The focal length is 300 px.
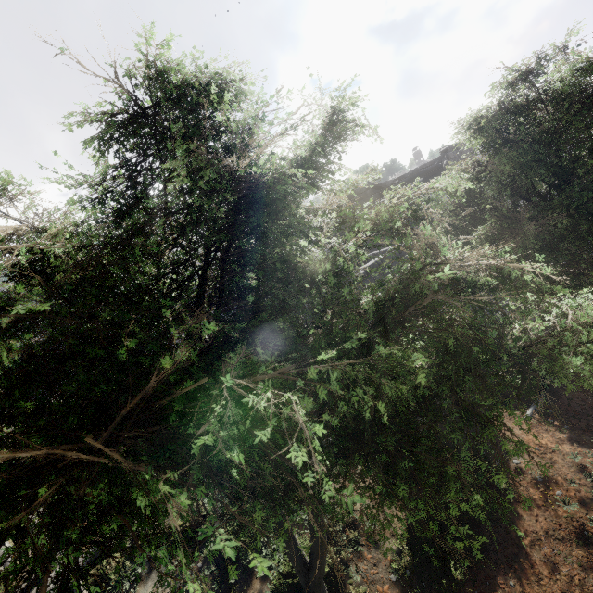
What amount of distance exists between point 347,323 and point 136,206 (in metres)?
2.97

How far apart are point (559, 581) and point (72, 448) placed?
8120mm

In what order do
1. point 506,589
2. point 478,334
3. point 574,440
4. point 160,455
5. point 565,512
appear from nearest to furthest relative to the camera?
point 160,455 → point 478,334 → point 506,589 → point 565,512 → point 574,440

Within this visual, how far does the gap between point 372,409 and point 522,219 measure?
5.93 meters

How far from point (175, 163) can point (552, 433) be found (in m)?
10.1

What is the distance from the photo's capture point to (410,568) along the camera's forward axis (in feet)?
19.7

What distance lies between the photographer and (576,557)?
5359 millimetres

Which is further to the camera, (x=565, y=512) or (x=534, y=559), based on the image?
(x=565, y=512)

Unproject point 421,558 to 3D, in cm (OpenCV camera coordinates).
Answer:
(249, 522, 591)

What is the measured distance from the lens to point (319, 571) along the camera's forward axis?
5227 millimetres

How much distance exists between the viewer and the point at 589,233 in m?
6.77

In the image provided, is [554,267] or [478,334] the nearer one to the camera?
[478,334]

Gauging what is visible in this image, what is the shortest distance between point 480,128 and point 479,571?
9310 millimetres

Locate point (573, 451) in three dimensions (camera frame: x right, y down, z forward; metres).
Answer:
(6.44, 3.61, 6.91)

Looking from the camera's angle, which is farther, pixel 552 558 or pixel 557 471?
pixel 557 471

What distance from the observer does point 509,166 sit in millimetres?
6777

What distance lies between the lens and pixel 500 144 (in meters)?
7.94

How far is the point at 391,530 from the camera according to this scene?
6.74 meters

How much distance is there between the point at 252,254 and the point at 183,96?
1.82 m

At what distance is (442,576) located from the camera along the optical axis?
5.76 m

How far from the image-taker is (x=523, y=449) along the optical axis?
2707 mm

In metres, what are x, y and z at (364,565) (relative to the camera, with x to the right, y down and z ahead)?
(1.42, 5.63, 6.20)

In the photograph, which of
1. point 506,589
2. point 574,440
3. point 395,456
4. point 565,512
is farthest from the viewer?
point 574,440
